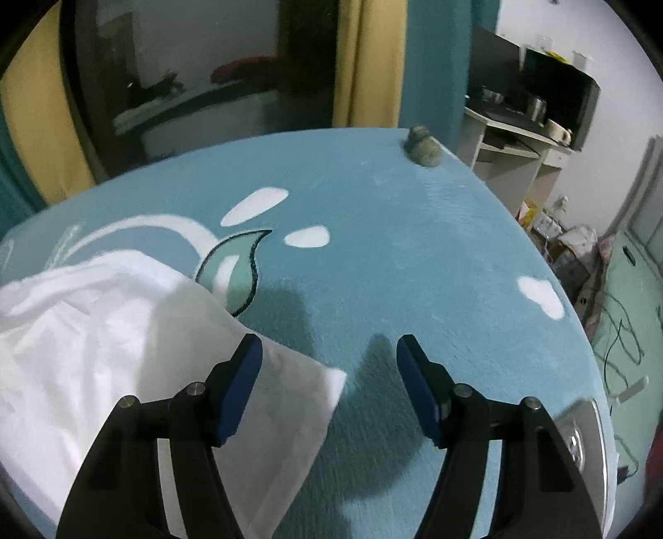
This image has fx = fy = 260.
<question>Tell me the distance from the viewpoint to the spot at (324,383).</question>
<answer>11.8 centimetres</answer>
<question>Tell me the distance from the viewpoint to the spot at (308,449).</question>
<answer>9.7 centimetres</answer>
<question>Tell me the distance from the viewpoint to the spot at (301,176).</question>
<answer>23.7 centimetres</answer>
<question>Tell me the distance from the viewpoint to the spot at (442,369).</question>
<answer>8.4 centimetres</answer>
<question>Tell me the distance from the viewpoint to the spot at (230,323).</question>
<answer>13.3 centimetres</answer>
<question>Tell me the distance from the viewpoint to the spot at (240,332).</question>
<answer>13.0 centimetres</answer>
